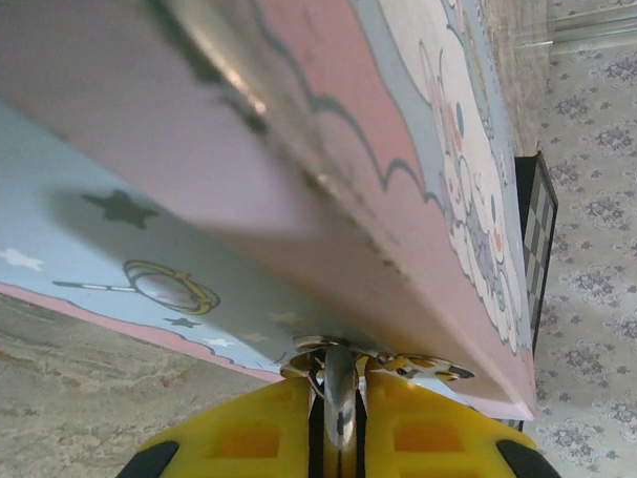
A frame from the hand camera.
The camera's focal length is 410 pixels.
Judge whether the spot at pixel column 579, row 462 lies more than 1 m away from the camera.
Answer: Nope
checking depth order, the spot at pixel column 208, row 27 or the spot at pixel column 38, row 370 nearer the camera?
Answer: The spot at pixel column 208, row 27 is closer.
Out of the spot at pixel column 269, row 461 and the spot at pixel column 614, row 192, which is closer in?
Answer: The nearer one is the spot at pixel column 269, row 461.
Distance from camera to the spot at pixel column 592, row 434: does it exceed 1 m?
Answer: Nope
